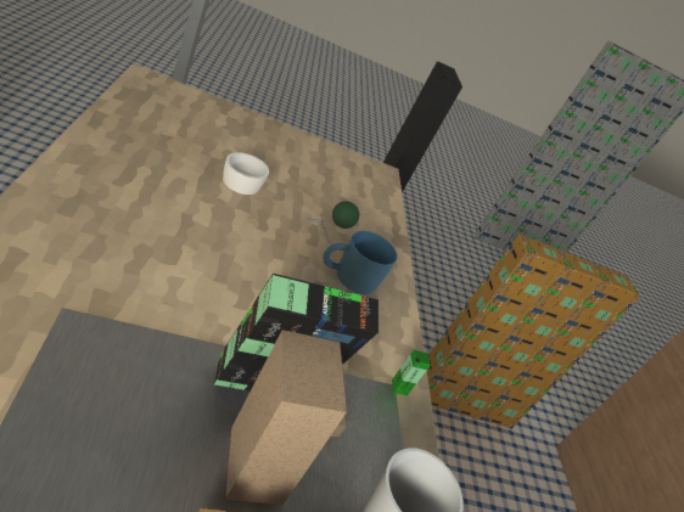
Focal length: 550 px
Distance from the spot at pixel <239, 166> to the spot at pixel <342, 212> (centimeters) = 19.1
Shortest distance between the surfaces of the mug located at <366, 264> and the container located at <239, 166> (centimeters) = 17.4
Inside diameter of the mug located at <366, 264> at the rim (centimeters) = 7.0
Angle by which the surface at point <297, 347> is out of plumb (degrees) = 90
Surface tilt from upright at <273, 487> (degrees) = 0
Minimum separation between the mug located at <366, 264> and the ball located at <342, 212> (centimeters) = 6.9
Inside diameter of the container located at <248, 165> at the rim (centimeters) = 6.2
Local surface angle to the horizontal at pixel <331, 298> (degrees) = 17
